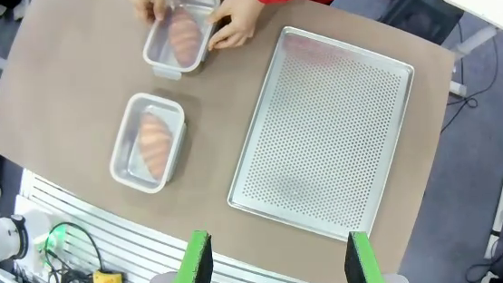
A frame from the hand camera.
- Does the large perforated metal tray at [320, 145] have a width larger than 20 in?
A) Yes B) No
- B
